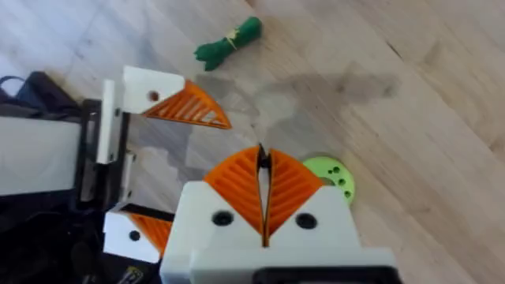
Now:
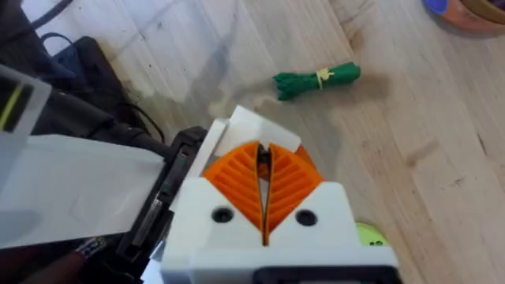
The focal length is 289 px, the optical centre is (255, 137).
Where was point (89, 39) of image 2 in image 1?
[38, 73]
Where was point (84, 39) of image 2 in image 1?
[33, 75]
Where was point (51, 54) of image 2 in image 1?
[12, 94]
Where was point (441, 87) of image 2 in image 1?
[340, 12]
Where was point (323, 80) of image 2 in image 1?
[233, 40]
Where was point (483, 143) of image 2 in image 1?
[395, 49]
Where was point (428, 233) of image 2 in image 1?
[377, 146]
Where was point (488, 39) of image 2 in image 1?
out of view
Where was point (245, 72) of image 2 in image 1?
[170, 57]
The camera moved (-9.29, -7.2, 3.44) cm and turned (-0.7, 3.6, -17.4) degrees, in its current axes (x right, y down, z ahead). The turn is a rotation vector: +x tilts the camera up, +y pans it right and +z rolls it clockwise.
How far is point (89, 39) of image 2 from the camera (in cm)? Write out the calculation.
Same point in image 1: (38, 73)
Lens distortion: small
With the camera's turn undone = (38, 73) rotated by (0.7, -3.6, 17.4) degrees = (39, -2)
Shift in x = 39 - 89 = -50 px
Pixels from centre = 39 - 255 = -216 px
Depth = (focal length * move right - pixels from centre * move ahead) / shift = (289 * (-9.29) - (-216) * 3.44) / (-50) = (-2684.81 - (-743.04)) / (-50) = -1941.77 / (-50) = 38.8 cm
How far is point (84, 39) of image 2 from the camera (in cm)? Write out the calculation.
Same point in image 1: (33, 75)
Lens distortion: small
With the camera's turn undone = (33, 75) rotated by (0.7, -3.6, 17.4) degrees = (33, -2)
Shift in x = 33 - 84 = -51 px
Pixels from centre = 33 - 255 = -222 px
Depth = (focal length * move right - pixels from centre * move ahead) / shift = (289 * (-9.29) - (-222) * 3.44) / (-51) = (-2684.81 - (-763.68)) / (-51) = -1921.13 / (-51) = 37.7 cm
